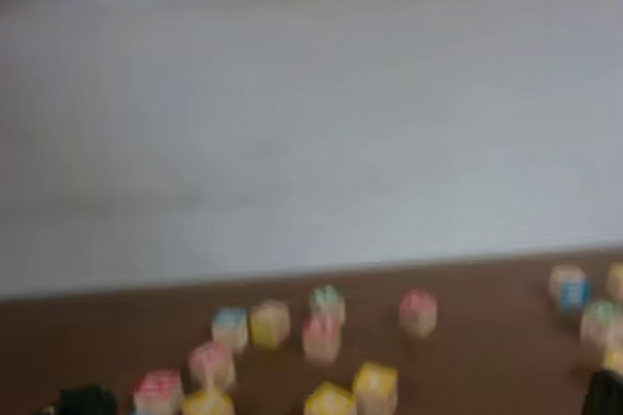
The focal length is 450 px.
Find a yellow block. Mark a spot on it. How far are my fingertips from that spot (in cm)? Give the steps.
Where the fingertips would meet: pixel (332, 404), depth ≈ 9.5 cm
Yellow block: pixel (376, 377), depth ≈ 37.5 cm
Ahead = object depth - fingertip depth = 37.5 - 9.5 = 28.0 cm
Right of the fingertips ≈ 3.5 cm
Down from the fingertips ≈ 7.6 cm
Total distance = √(ahead² + right² + down²) = √(28.0² + 3.5² + 7.6²) = 29.2 cm
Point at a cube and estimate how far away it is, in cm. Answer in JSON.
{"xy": [207, 406], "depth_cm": 35.6}
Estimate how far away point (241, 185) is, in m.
0.608
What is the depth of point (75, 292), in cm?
63.7
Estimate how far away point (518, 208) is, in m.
0.641
